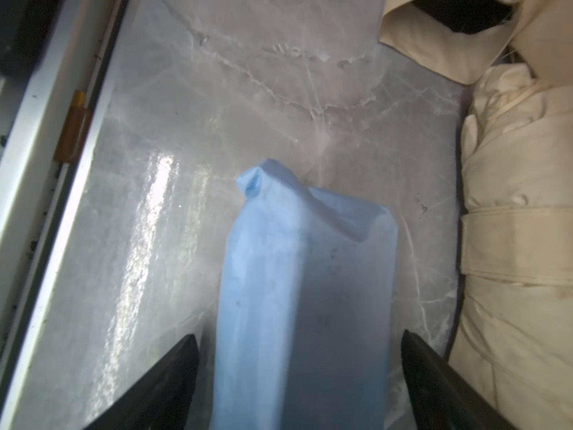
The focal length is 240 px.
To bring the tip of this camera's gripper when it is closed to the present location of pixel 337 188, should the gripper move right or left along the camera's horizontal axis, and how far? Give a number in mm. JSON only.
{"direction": "right", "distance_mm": 20}

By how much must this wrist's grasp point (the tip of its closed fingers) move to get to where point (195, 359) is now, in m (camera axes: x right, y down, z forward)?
(-0.042, 0.003, 0.001)

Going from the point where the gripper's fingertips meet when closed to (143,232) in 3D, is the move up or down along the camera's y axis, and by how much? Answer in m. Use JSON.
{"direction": "up", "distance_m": 0.042}

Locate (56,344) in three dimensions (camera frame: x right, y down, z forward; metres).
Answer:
(-0.089, 0.047, 0.101)

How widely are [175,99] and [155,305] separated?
87 millimetres

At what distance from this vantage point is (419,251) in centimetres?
12.8

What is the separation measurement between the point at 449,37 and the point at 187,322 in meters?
0.216

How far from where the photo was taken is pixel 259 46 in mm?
127

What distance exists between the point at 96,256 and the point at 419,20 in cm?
21.3

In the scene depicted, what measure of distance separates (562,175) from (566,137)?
1.5 centimetres

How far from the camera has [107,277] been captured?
0.106 metres

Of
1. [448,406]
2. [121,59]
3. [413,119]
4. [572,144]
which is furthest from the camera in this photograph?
[413,119]

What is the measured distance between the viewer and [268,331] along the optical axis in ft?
0.257

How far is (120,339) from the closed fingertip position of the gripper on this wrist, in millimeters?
75

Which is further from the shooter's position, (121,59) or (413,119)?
(413,119)

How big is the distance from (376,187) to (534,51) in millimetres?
136

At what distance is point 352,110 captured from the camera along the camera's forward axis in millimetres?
131

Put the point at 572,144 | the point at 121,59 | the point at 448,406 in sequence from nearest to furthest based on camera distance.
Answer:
the point at 448,406, the point at 572,144, the point at 121,59

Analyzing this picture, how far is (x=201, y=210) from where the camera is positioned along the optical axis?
11.4 centimetres

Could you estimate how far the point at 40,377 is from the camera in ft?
0.325

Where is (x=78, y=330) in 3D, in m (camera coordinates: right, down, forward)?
(-0.082, 0.043, 0.102)

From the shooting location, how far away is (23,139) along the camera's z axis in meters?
0.106

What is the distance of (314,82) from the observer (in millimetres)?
129

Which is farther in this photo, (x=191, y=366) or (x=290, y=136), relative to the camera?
(x=290, y=136)

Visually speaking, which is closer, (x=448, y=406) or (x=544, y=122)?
(x=448, y=406)

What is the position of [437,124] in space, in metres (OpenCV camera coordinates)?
(0.092, -0.051, 0.139)

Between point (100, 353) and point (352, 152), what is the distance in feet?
0.461
